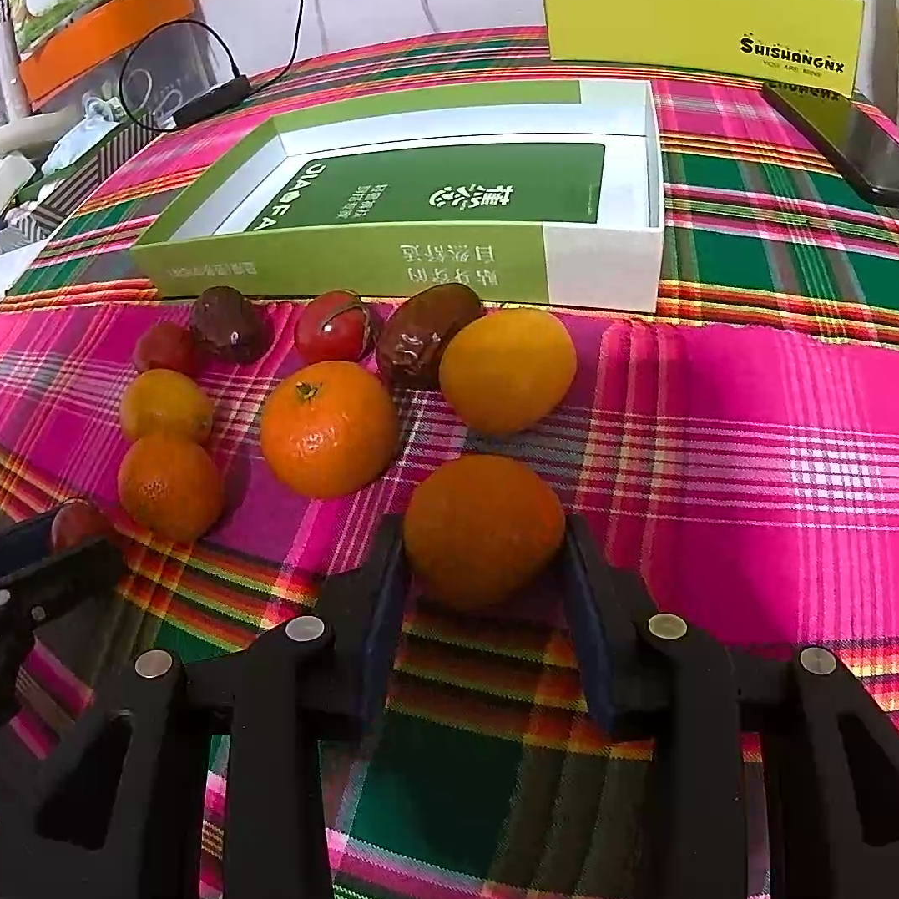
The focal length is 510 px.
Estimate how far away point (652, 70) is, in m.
0.339
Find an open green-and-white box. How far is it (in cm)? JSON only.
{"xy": [600, 267], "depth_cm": 16.2}
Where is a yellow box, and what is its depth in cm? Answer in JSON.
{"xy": [700, 25], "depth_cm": 30.3}
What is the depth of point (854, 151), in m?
0.217
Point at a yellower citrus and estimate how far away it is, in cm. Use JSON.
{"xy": [508, 369], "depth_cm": 13.5}
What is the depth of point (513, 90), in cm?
24.8
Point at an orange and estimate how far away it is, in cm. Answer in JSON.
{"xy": [483, 530], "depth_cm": 10.0}
